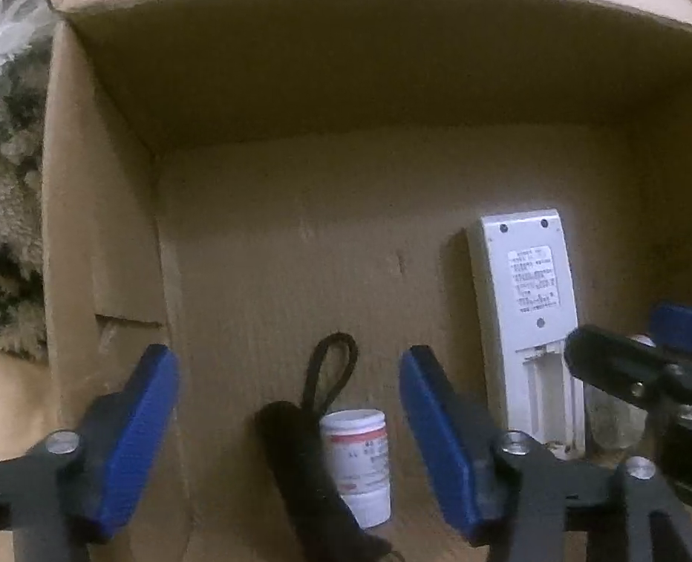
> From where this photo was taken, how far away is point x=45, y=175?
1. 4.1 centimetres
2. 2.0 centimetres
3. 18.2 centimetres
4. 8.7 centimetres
4
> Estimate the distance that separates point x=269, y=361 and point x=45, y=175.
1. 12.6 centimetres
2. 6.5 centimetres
1
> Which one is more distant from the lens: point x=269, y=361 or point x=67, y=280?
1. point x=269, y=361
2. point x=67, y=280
1
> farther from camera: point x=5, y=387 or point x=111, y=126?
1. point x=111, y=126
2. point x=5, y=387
2
